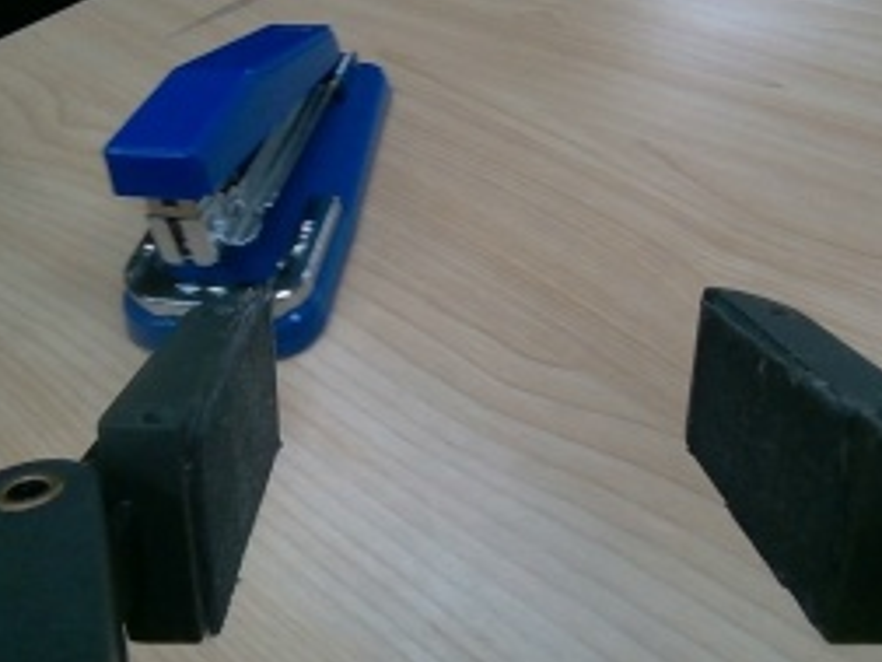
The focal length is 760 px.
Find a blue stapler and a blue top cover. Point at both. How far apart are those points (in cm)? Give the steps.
Blue stapler: at (243, 148), depth ≈ 19.0 cm
Blue top cover: at (194, 134), depth ≈ 17.3 cm
Gap in the image plane ≈ 0.7 cm
Depth gap = 19.0 - 17.3 = 1.7 cm
Distance = √(gap in the image plane² + depth gap²) = √(0.7² + 1.7²) = 1.8 cm
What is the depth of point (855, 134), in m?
0.249
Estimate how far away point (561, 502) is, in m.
0.168
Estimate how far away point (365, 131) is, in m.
0.254
